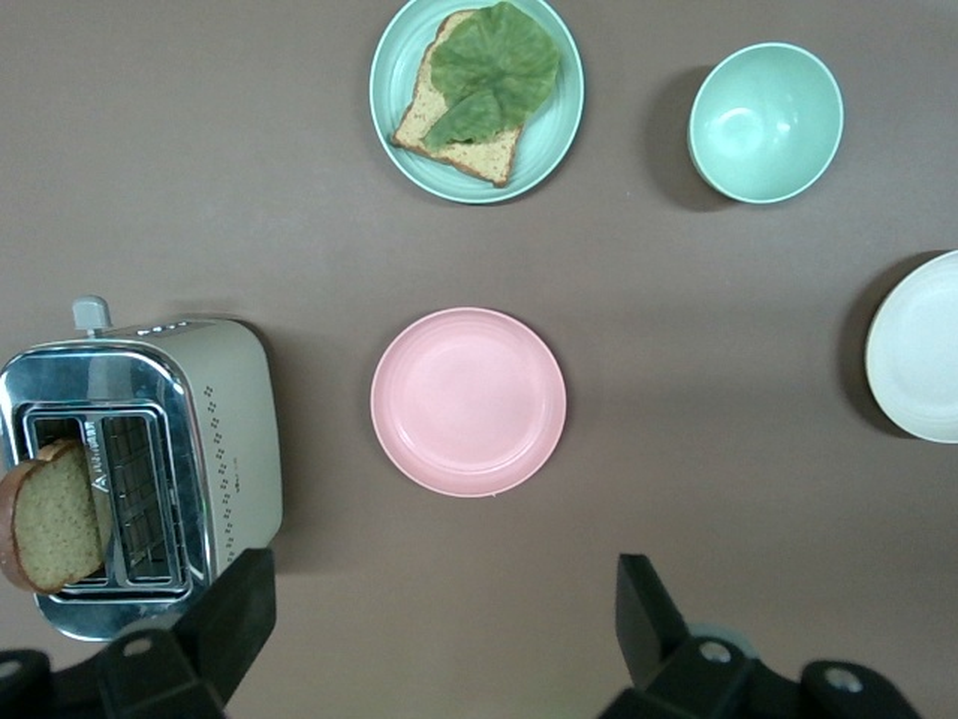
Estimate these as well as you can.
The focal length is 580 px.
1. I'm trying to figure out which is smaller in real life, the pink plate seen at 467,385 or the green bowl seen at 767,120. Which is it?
the green bowl
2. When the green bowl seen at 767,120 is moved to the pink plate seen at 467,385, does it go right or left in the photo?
left
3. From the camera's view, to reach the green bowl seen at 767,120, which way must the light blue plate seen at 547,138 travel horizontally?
right
